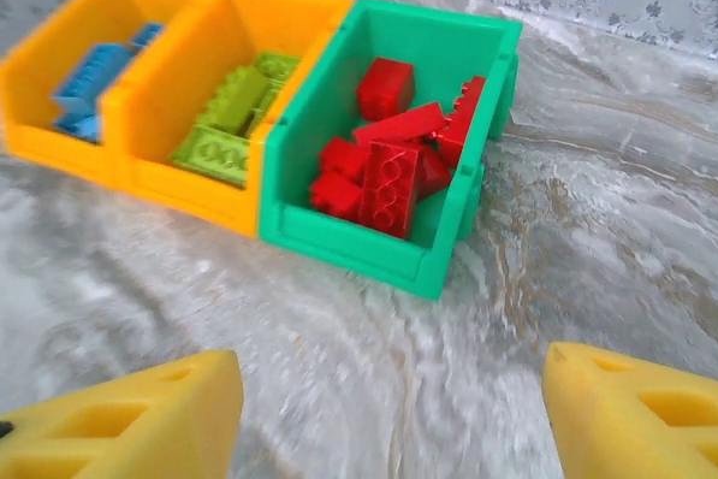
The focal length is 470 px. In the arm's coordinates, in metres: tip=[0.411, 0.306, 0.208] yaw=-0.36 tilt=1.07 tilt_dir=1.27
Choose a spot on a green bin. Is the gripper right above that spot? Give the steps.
Green bin: at (397, 232)
Going straight down, the gripper lands at: (434, 465)
Offset right in the picture ≈ -0.013 m
Offset up in the picture ≈ 0.125 m
Picture right, in the arm's axes = (cos(yaw), sin(yaw)) = (cos(-0.36), sin(-0.36)) = (0.936, -0.352)
Picture up, in the arm's axes = (-sin(yaw), cos(yaw)) = (0.352, 0.936)
Move = offset right × picture right + offset up × picture up = -0.013 × (0.936, -0.352) + 0.125 × (0.352, 0.936) = (0.032, 0.122) m
Goal = tip + move = (0.411, 0.306) + (0.032, 0.122) = (0.443, 0.428) m
Distance to move = √(0.032² + 0.122²) = 0.126 m
Lined up (within 0.02 m)? 0.126 ≥ 0.02, so no
